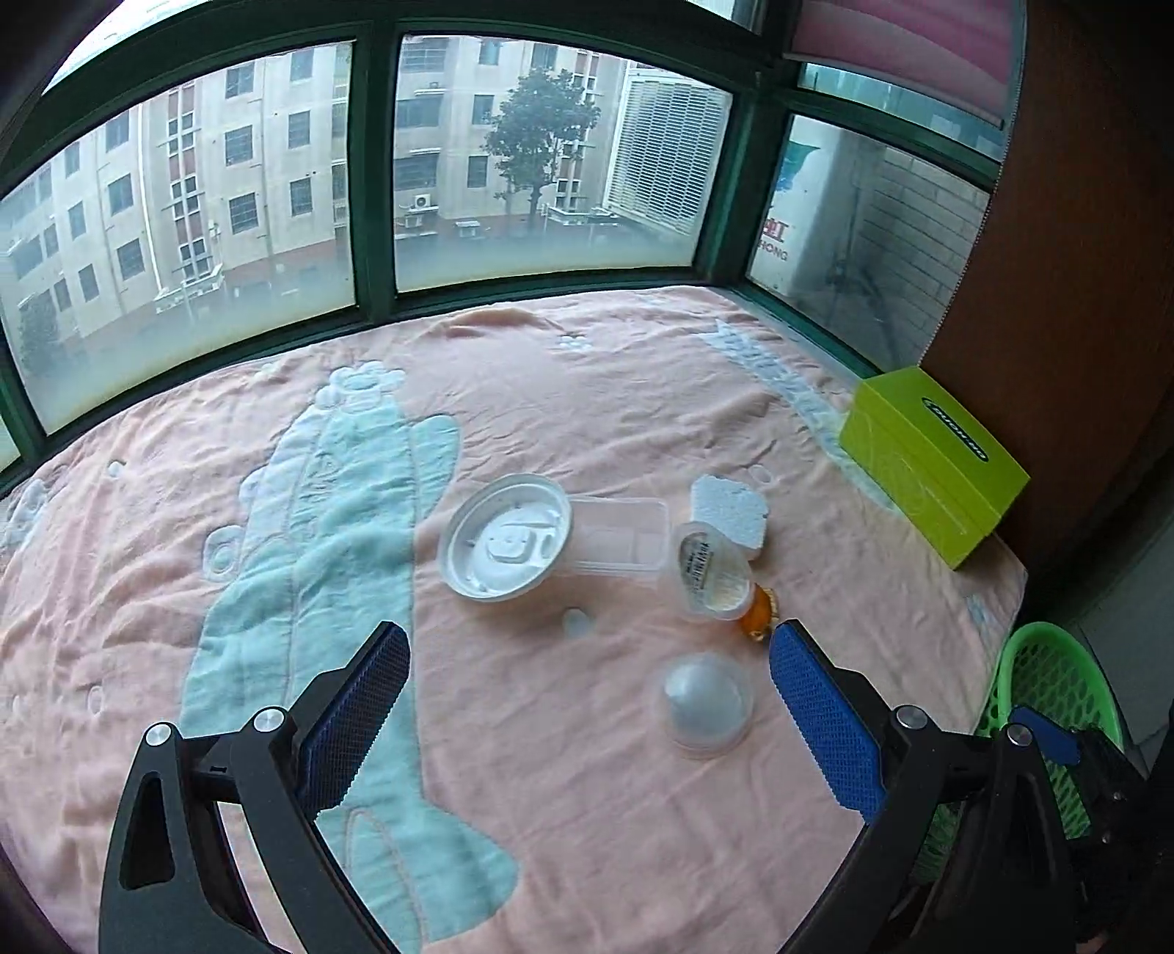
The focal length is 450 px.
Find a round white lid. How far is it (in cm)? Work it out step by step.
Location: (503, 541)
Opposite edges: (472, 598), (538, 475)
Size in pixels = sqrt((538 - 472)^2 + (598 - 475)^2) = 140 px
Real size: about 9.4 cm
Depth = focal length * real size / size in pixels = 450 * 9.4 / 140 = 30.2 cm
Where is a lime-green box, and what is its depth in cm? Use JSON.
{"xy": [939, 465], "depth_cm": 33.7}
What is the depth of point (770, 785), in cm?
21.3
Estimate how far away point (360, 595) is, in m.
0.269
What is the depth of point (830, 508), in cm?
38.3
